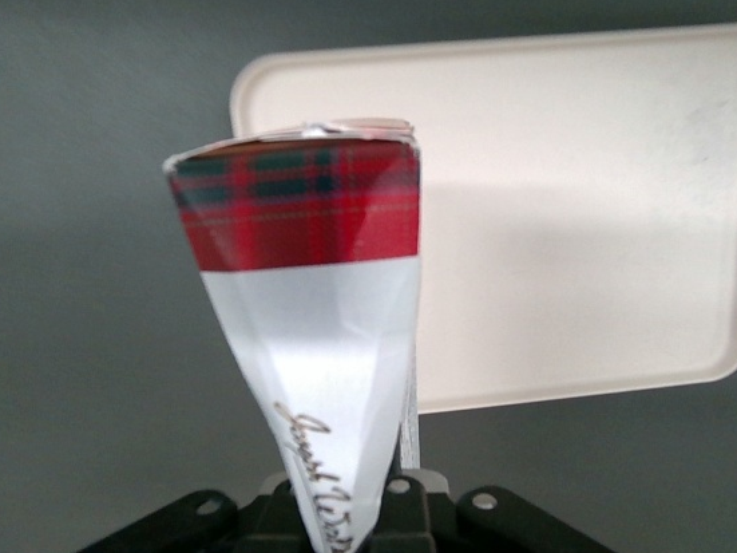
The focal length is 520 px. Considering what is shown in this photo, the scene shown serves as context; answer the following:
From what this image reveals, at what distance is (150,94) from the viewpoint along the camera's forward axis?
1.187ft

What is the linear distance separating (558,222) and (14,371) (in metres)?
0.427

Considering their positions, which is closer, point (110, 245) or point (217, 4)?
point (217, 4)

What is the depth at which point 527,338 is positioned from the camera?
404mm

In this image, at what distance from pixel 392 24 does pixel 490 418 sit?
0.309m

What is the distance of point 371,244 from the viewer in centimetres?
8.4

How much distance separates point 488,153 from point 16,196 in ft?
1.100

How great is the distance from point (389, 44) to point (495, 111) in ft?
0.285

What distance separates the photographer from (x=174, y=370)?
0.408m

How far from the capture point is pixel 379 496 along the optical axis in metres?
0.109

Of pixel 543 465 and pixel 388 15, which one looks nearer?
pixel 388 15

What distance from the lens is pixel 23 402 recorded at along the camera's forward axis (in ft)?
1.352

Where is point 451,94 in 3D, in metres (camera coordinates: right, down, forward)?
(0.059, -0.128, 0.361)

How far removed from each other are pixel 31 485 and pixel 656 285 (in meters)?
0.522

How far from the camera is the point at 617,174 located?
37.3 centimetres

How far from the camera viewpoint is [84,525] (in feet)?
1.439

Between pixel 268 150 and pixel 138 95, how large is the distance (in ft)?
1.090

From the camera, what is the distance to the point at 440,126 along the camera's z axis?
0.366 m

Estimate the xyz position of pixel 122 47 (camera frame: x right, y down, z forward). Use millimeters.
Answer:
(-164, -153, 355)

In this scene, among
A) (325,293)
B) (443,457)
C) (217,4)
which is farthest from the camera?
(443,457)

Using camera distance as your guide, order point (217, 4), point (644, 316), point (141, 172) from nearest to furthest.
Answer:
point (217, 4) → point (141, 172) → point (644, 316)

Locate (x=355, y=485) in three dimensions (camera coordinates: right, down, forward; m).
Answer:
(-0.002, 0.038, 0.094)

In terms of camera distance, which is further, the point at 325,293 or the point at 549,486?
the point at 549,486
